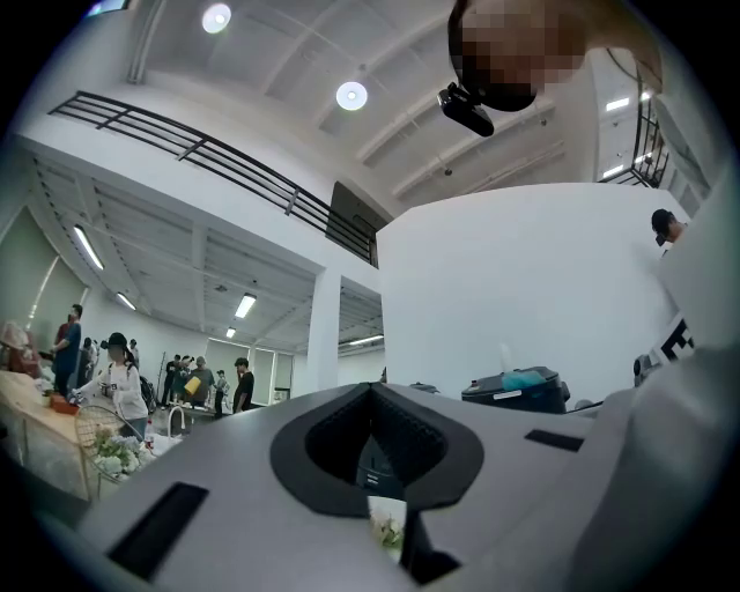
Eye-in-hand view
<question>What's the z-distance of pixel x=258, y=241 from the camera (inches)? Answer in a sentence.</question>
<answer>The camera is separated from pixel x=258, y=241 by 60 in.</answer>
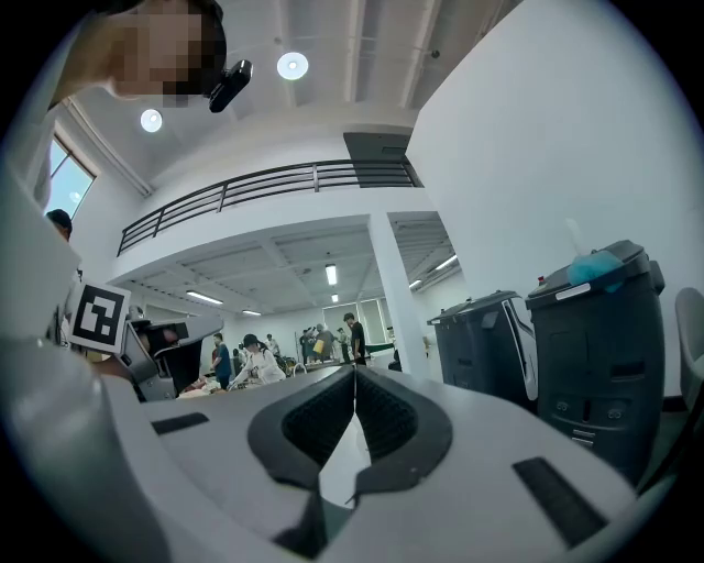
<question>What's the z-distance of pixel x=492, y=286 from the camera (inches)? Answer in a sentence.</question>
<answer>The camera is separated from pixel x=492, y=286 by 58 in.</answer>
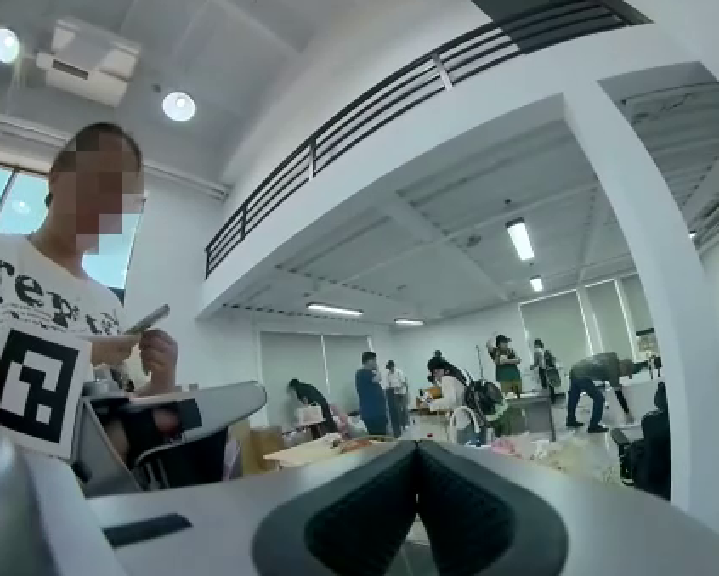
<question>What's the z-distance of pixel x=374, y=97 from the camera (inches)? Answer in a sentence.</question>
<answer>The camera is separated from pixel x=374, y=97 by 92 in.</answer>
